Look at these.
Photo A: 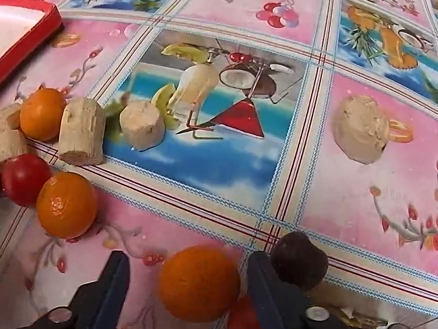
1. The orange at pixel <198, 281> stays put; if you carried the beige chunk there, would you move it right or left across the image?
right
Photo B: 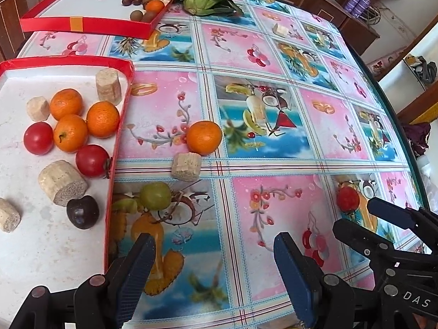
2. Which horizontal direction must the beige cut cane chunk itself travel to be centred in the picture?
right
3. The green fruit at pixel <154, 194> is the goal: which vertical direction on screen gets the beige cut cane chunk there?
down
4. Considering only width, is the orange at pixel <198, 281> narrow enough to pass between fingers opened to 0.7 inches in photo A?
No.
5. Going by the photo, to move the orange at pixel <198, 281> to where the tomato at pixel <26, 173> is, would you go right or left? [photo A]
left
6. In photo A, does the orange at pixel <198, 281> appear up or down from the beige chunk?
down
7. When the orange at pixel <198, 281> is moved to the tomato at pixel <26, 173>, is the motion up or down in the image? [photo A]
up
